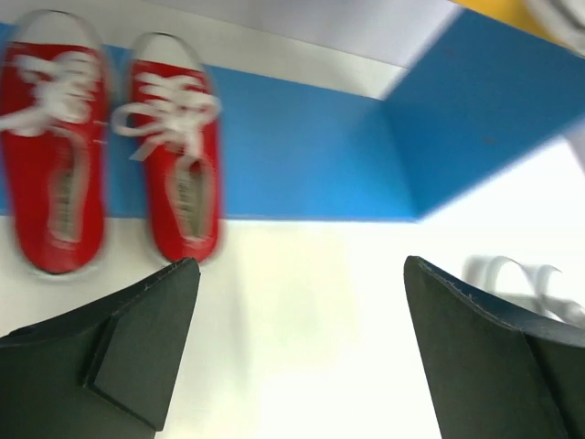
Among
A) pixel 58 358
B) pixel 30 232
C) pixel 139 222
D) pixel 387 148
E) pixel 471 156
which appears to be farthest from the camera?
pixel 387 148

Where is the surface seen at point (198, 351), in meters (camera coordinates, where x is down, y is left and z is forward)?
(0.113, 0.084, 0.305)

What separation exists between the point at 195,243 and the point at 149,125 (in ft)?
0.365

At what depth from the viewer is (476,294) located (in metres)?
0.098

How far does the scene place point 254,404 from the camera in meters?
0.306

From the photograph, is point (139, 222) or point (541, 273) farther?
point (541, 273)

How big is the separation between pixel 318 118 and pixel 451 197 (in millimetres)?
193

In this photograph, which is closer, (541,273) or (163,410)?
(163,410)

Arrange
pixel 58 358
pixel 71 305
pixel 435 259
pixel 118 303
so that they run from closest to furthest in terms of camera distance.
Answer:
1. pixel 58 358
2. pixel 118 303
3. pixel 71 305
4. pixel 435 259

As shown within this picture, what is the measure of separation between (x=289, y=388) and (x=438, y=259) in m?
0.262

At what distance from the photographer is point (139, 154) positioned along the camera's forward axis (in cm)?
29.9

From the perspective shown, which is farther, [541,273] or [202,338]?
[541,273]

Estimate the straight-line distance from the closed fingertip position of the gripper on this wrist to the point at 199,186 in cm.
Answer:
16.6

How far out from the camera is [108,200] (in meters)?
0.315

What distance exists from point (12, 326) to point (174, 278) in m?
0.225

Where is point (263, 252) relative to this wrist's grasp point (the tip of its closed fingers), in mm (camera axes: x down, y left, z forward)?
(15, 35, 219)

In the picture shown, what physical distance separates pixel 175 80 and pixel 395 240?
1.014 feet

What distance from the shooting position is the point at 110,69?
14.41 inches

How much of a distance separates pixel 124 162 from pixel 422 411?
1.274 ft

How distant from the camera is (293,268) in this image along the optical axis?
376mm

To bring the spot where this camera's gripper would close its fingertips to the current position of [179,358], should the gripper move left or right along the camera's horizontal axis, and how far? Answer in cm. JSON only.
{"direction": "left", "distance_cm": 4.3}

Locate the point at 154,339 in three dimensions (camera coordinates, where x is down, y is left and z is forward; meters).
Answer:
(0.036, 0.043, 0.106)

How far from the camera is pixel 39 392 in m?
0.062

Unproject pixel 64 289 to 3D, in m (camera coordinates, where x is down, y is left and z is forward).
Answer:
(0.055, 0.186, 0.283)

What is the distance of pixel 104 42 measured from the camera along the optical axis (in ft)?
1.284

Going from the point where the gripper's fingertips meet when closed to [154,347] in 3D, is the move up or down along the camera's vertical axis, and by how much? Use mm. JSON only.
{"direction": "down", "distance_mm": 19}

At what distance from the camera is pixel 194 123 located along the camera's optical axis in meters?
0.305
